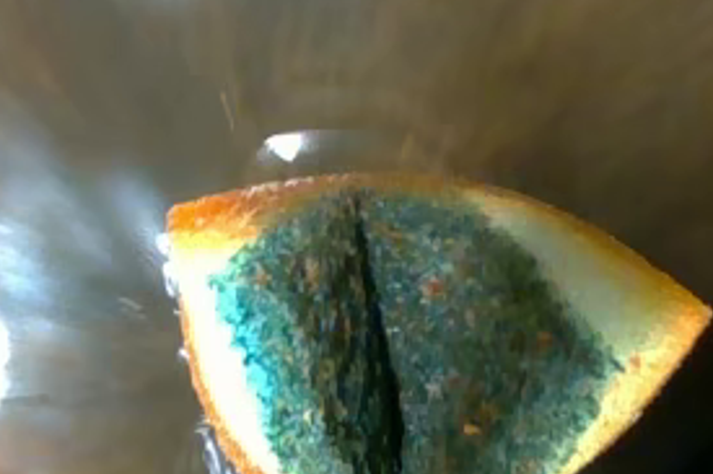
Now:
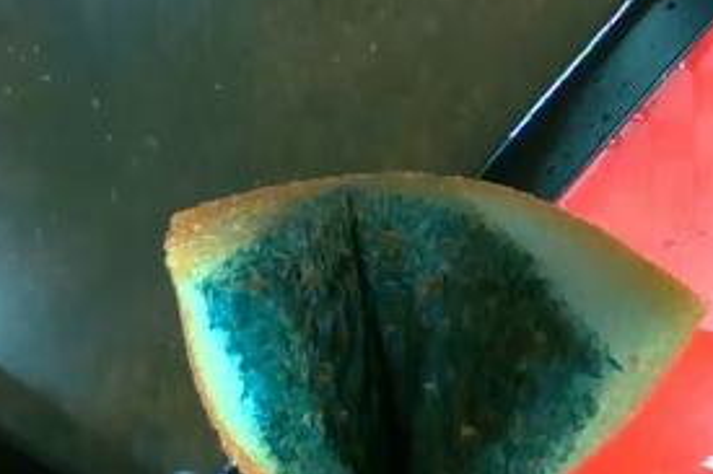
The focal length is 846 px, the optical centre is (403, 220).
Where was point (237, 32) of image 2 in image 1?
[420, 113]
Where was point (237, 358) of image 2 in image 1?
moved
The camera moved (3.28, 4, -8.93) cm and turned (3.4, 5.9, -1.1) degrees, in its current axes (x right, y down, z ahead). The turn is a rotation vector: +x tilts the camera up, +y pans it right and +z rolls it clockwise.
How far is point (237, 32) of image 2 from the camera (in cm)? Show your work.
In image 1: (420, 113)
Lens distortion: small
Corrected for the turn = (420, 113) rotated by (-3.4, -5.9, 1.1) degrees = (334, 163)
Shift in y = 163 - 32 = 131 px
Pixels from centre = 163 - 220 = -57 px
Depth = (focal length × move down - pixels from centre × move ahead) / shift = (846 × 4 - (-57) × (-8.93)) / 131 = (3384 - 509.01) / 131 = 2874.99 / 131 = 21.9 cm
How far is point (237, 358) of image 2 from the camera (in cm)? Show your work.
In image 1: it moved, so can't triangulate
Depth by eye ≈ 7.8 cm
